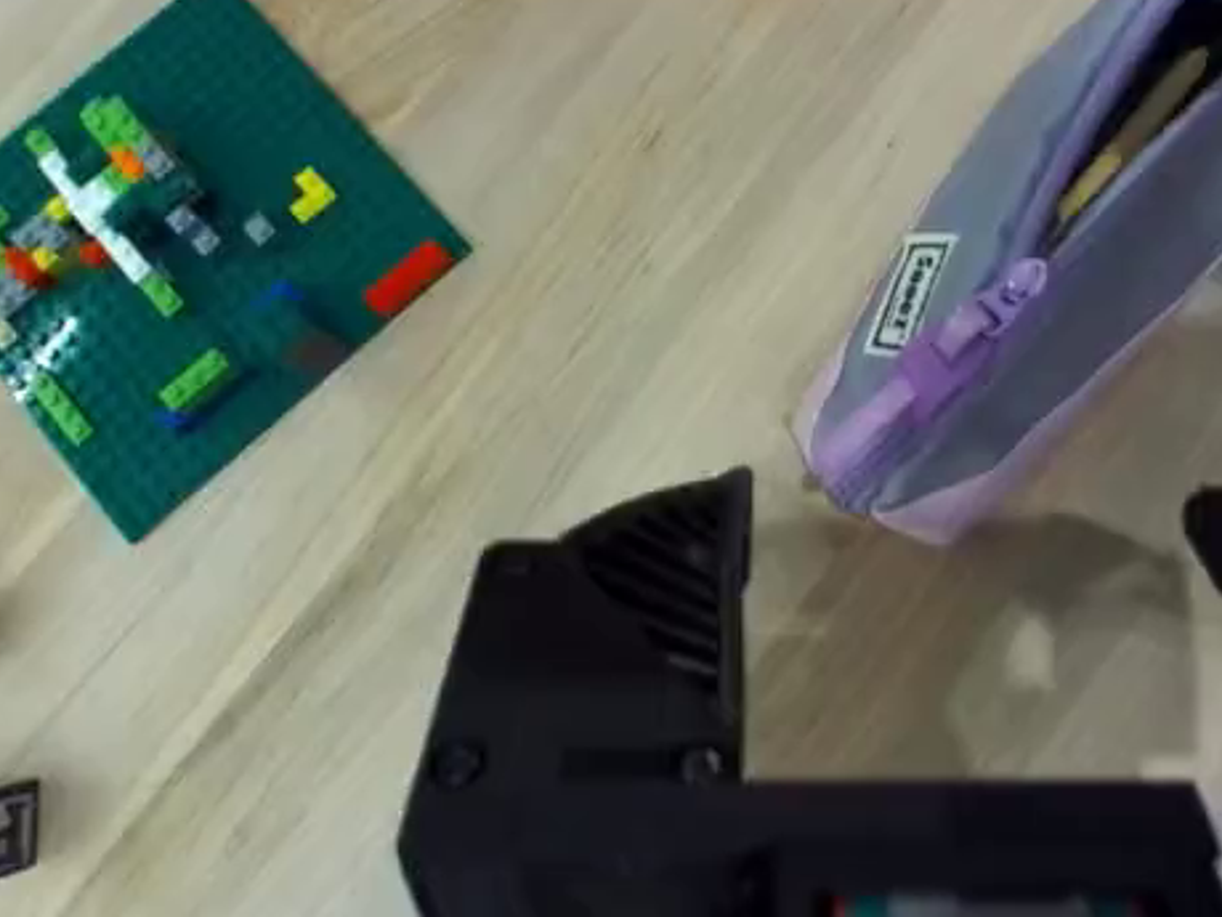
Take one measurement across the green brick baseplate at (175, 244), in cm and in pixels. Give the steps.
Physical size ≈ 16.1 cm
Opposite edges: (7, 392), (339, 101)
Apparent size = √((339 − 7)² + (392 − 101)²) = 441 px
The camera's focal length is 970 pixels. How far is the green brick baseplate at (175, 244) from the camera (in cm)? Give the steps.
Distance from the camera = focal length × physical size / apparent size = 970 × 16.1 / 441 = 35.4 cm
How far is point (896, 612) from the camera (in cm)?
32.7
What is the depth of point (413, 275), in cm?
34.5
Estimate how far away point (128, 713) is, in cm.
33.4
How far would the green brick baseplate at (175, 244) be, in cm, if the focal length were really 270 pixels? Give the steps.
Distance from the camera = focal length × physical size / apparent size = 270 × 16.1 / 441 = 9.9 cm
